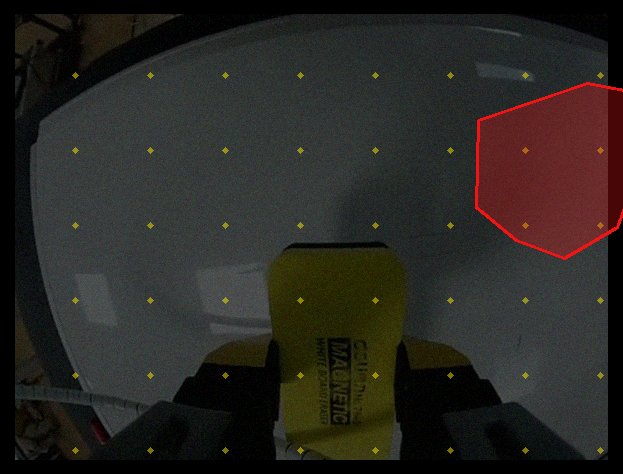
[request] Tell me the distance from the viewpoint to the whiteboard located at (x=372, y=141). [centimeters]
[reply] 15.7
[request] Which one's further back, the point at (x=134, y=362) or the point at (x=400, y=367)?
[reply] point at (x=134, y=362)
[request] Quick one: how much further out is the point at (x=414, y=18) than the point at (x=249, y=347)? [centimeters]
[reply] 4.7
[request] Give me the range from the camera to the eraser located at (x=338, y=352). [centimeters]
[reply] 9.3
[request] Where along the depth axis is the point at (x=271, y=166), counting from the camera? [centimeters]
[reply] 16.7
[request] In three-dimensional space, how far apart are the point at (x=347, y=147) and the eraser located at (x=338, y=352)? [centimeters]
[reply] 11.3
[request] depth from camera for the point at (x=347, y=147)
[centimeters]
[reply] 15.9
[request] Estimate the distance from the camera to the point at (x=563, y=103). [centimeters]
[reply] 13.0
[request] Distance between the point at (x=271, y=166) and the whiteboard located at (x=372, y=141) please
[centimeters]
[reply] 6.1
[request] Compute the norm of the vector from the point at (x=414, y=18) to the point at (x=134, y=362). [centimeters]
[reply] 34.8
